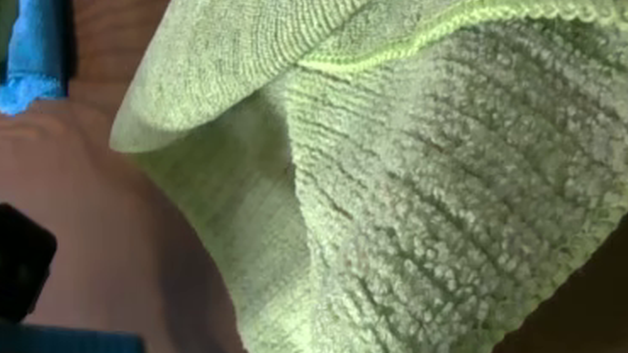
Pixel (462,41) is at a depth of 0.097 meters.
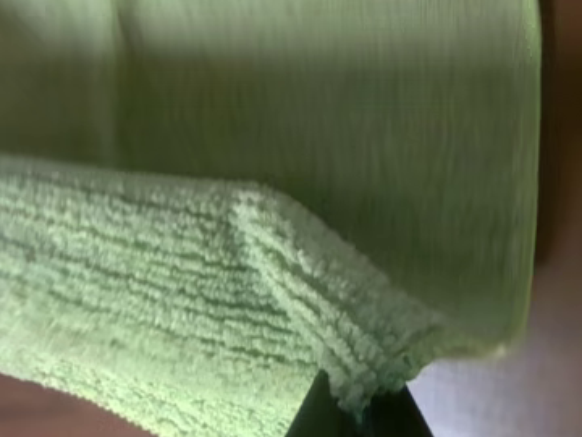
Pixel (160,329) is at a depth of 0.154 meters.
